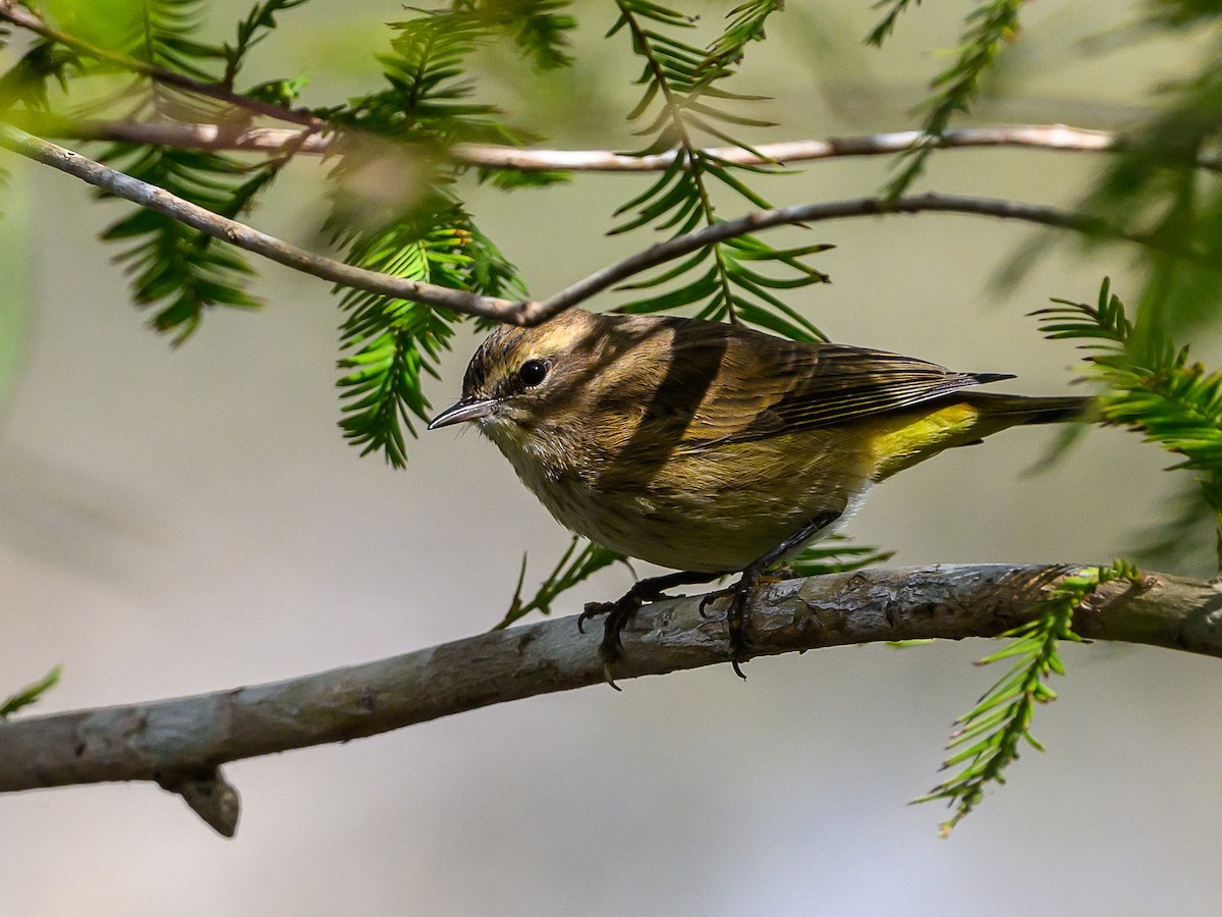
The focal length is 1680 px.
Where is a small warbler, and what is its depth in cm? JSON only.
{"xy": [713, 436], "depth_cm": 31.6}
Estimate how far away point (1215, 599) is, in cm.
19.9
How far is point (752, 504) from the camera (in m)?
0.310
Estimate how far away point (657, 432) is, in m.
0.318
